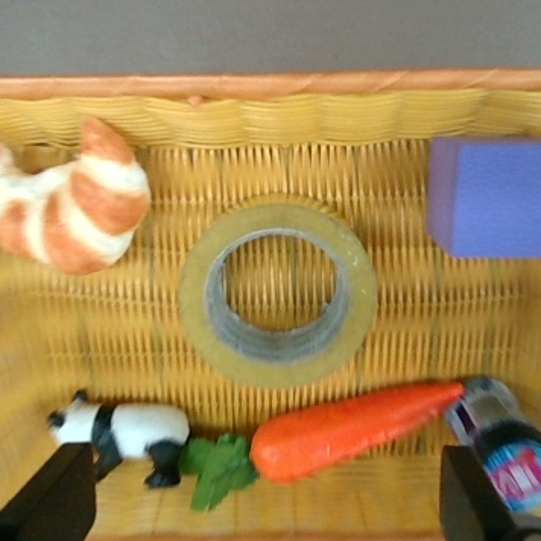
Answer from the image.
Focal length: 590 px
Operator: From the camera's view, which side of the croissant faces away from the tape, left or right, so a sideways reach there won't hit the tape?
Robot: Left
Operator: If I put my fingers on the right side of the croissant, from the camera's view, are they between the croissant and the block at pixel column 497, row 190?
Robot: Yes
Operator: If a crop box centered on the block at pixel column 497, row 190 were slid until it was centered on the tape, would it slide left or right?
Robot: Left
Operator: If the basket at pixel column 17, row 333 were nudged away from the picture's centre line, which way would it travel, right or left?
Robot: Left
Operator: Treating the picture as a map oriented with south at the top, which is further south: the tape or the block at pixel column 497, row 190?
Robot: The block
